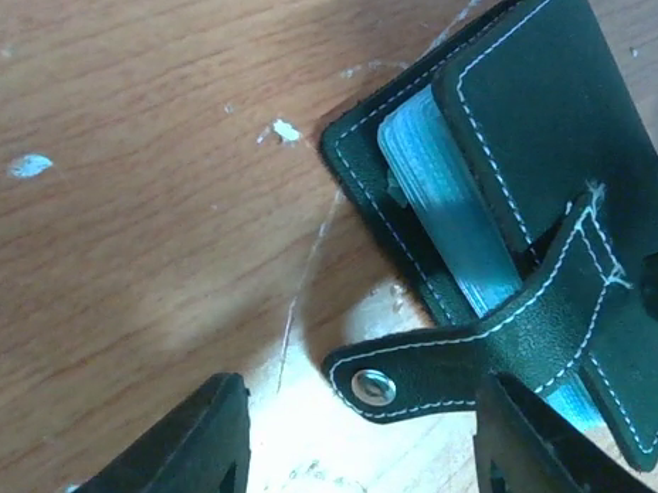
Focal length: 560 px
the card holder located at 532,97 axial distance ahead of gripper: 4.3 centimetres
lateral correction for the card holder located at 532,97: right
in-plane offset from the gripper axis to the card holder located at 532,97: right 3.6 centimetres and up 4.4 centimetres
